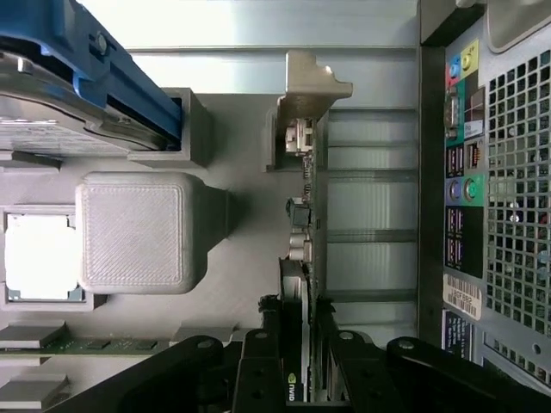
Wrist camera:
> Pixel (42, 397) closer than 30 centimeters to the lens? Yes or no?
yes
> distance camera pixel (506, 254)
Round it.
about 15 centimeters
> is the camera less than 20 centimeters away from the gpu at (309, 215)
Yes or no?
yes
